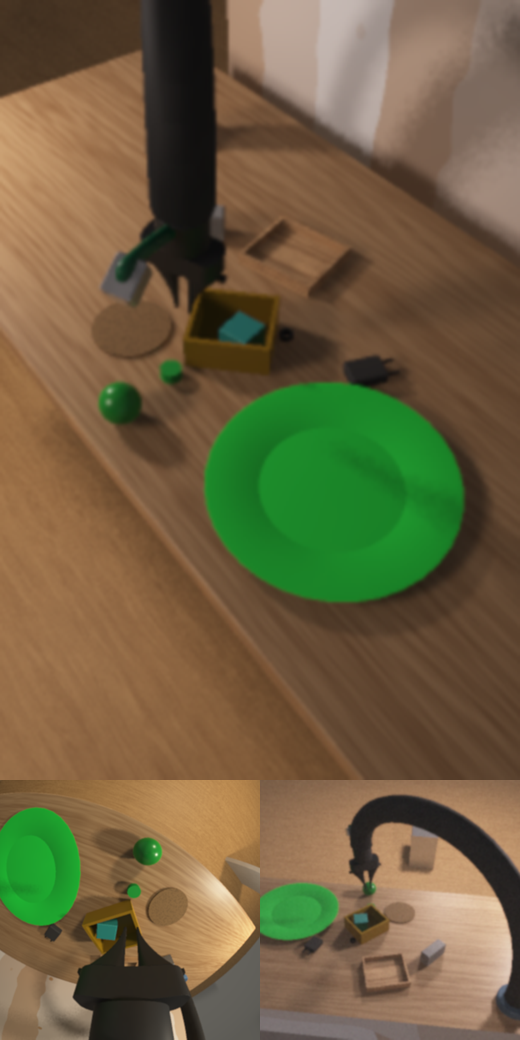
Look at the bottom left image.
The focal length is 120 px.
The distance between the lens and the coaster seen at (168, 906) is 254 millimetres.
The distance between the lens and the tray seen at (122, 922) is 264 millimetres.
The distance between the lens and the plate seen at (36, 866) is 177 millimetres.
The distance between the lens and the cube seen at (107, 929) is 223 millimetres.
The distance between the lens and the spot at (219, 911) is 284 millimetres.
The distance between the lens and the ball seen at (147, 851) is 154 millimetres.
